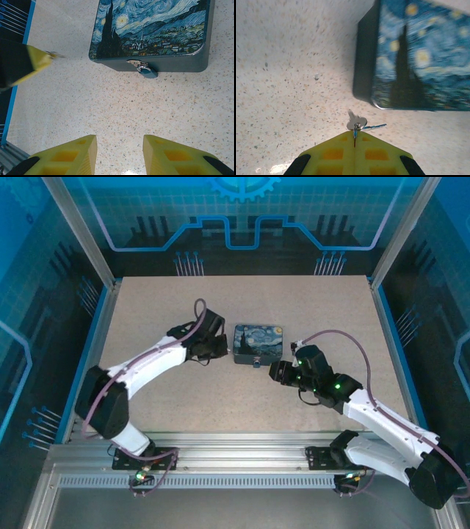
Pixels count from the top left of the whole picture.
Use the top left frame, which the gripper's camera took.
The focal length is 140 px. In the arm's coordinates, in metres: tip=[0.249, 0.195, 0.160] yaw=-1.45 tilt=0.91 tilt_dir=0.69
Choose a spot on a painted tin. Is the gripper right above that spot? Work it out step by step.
Painted tin: pixel (153, 25)
Where the gripper would land: (177, 133)
Gap right in the image ≈ 0.005 m (measured parallel to the ground, though from here the point appears left of the landing spot)
Gap up in the image ≈ 0.134 m
Image right, in the arm's axes = (cos(yaw), sin(yaw)) = (cos(-1.45), sin(-1.45)) = (0.121, -0.993)
Image up, in the arm's axes = (-sin(yaw), cos(yaw)) = (0.993, 0.121)
Move = gap right × image right + gap up × image up = 0.005 × (0.121, -0.993) + 0.134 × (0.993, 0.121) = (0.134, 0.011) m
New position = tip + move = (0.249, 0.195) + (0.134, 0.011) = (0.383, 0.206) m
Length of the move = √(0.134² + 0.011²) = 0.134 m
Lined up (within 0.02 m)? 0.134 ≥ 0.02, so no
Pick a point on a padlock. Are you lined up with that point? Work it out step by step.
Padlock: pixel (147, 71)
Where the gripper would land: (177, 133)
Gap right in the image ≈ -0.028 m
Gap up in the image ≈ 0.096 m
Image right, in the arm's axes = (cos(yaw), sin(yaw)) = (cos(-1.45), sin(-1.45)) = (0.121, -0.993)
Image up, in the arm's axes = (-sin(yaw), cos(yaw)) = (0.993, 0.121)
Move = gap right × image right + gap up × image up = -0.028 × (0.121, -0.993) + 0.096 × (0.993, 0.121) = (0.092, 0.039) m
New position = tip + move = (0.249, 0.195) + (0.092, 0.039) = (0.341, 0.234) m
Length of the move = √(0.092² + 0.039²) = 0.100 m
Lined up (within 0.02 m)? 0.100 ≥ 0.02, so no
